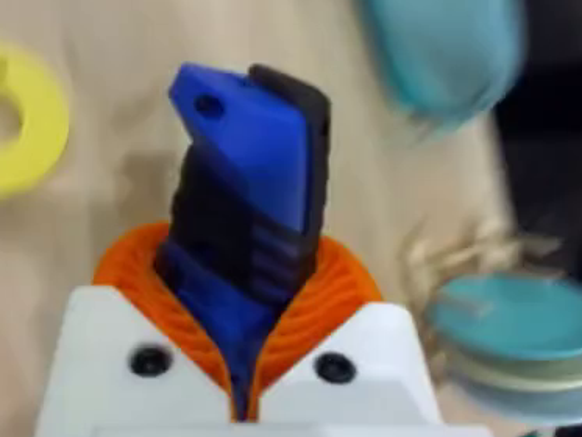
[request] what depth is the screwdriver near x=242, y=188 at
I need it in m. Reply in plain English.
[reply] 0.159m or so.
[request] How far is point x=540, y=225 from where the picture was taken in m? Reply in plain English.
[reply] Its depth is about 1.663m.
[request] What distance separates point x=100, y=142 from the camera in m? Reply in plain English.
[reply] It's roughly 0.352m from the lens.
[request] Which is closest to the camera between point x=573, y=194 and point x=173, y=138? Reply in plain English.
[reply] That's point x=173, y=138.
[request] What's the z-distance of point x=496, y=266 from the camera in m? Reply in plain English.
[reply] 0.495m from the camera.
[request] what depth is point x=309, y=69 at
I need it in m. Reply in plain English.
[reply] It's roughly 0.421m from the lens.
